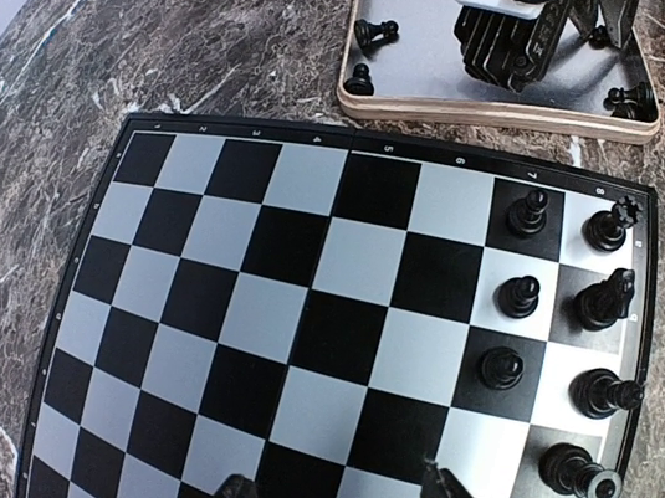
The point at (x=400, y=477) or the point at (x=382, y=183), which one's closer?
Pretty sure it's the point at (x=400, y=477).
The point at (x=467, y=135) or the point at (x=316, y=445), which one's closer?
Pretty sure it's the point at (x=316, y=445).
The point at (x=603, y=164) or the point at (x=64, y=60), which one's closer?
Pretty sure it's the point at (x=603, y=164).
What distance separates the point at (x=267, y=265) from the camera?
Looks like 7.0 inches.
